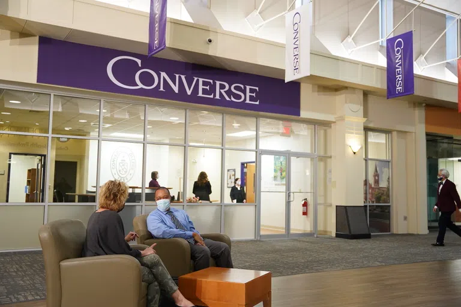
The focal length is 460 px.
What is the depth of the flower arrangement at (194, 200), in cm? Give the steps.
Edge pixels: (186, 200), (201, 200)
Real size ≈ 33.5 cm
Apparent size = 201 - 186 = 15 px
Distance = focal length · real size / apparent size = 460 · 33.5 / 15 = 1027.3 cm
